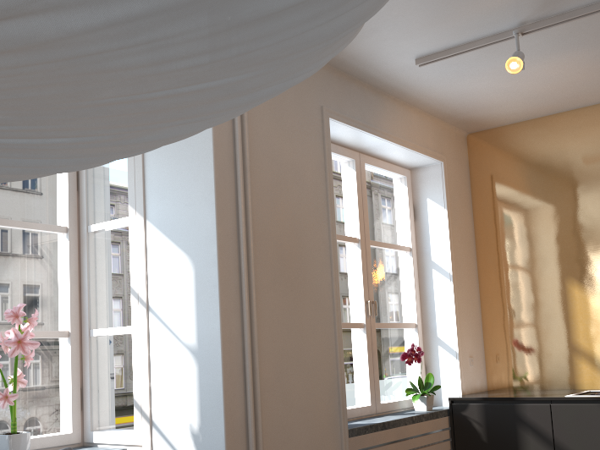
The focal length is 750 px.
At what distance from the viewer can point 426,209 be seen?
209 inches

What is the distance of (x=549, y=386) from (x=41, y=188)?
50.5 metres

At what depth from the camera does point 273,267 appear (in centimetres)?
356

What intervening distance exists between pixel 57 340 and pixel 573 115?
160ft

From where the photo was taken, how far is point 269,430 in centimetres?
336

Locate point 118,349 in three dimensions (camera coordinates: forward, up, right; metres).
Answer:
(54.51, -9.24, -13.47)

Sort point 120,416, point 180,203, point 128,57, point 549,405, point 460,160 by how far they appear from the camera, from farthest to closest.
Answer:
point 120,416 > point 460,160 > point 549,405 > point 180,203 > point 128,57

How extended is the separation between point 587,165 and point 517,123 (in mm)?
594

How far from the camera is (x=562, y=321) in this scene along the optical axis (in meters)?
5.15

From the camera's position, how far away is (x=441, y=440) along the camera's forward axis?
469 cm

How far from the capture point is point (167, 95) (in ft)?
2.38

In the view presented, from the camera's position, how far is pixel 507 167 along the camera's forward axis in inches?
217

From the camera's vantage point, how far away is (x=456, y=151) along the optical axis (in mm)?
5528

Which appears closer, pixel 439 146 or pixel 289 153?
pixel 289 153

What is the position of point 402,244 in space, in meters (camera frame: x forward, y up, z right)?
(26.38, -0.68, 3.57)

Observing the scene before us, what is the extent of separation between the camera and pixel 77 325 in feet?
12.2

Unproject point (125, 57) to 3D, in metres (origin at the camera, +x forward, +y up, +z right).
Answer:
(0.61, 0.14, -0.14)

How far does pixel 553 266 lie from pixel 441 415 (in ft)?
4.40

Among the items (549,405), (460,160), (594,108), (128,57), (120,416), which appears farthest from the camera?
(120,416)

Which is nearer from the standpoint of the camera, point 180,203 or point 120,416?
point 180,203

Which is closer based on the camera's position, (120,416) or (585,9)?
(585,9)

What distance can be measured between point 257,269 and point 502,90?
2.23m

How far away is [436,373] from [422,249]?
868 mm
